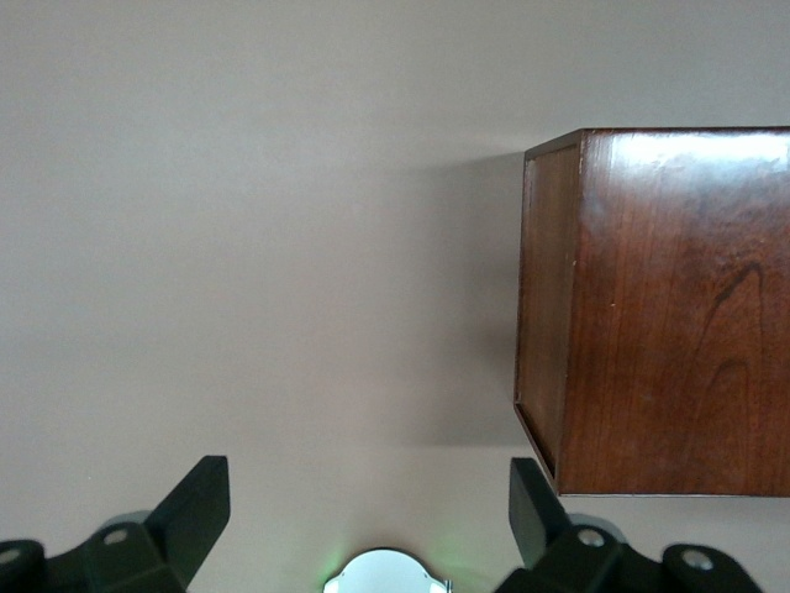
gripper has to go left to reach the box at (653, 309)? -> no
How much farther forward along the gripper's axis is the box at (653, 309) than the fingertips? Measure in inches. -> About 11 inches, forward only.
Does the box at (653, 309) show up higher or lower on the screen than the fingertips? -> In the picture, the box at (653, 309) appears higher than the fingertips.
